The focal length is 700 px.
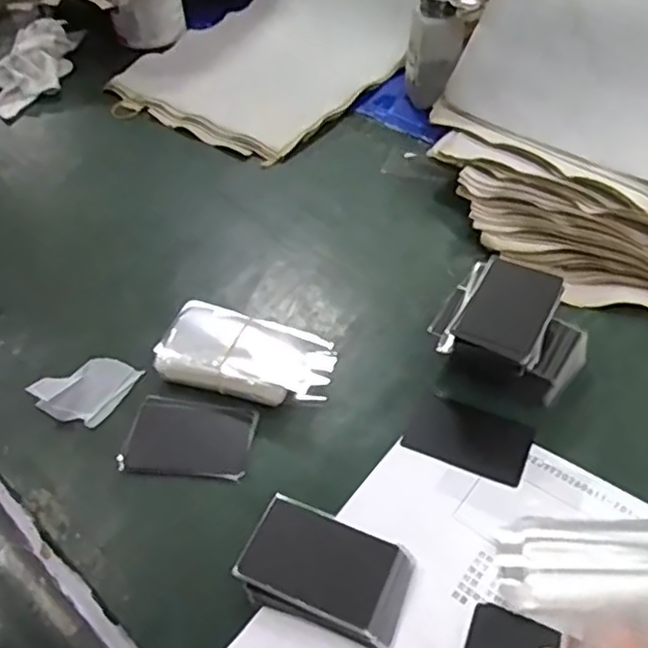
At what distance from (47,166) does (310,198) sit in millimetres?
334

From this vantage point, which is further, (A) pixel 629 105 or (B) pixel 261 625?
(A) pixel 629 105

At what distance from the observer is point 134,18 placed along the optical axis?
2.974ft

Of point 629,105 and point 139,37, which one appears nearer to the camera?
point 629,105

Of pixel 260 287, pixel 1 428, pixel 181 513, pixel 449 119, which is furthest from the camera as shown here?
pixel 449 119

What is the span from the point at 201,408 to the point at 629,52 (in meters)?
0.499

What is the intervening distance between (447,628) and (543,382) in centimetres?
19.2

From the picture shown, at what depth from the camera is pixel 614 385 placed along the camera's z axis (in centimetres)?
51.1

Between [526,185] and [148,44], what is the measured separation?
0.581 metres

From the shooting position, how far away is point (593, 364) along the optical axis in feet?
1.717

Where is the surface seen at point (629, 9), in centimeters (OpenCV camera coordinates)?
(27.9, -28.6, 63.4)

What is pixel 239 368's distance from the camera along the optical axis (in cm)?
51.9

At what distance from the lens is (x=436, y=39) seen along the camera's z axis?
29.38 inches

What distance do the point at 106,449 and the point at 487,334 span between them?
0.280 meters

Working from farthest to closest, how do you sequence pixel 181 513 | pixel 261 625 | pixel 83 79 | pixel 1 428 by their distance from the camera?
pixel 83 79 → pixel 1 428 → pixel 181 513 → pixel 261 625

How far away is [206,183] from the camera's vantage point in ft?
2.327

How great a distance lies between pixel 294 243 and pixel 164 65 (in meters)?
0.449

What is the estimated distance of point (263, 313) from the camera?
57.0 centimetres

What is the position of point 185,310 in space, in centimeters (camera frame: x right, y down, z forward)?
(-10.9, -1.1, 54.6)

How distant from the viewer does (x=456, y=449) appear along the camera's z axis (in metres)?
0.485

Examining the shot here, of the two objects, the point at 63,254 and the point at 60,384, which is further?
the point at 63,254

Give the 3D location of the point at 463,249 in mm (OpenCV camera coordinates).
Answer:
(129, -69, 642)

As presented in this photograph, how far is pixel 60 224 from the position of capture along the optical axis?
661 millimetres
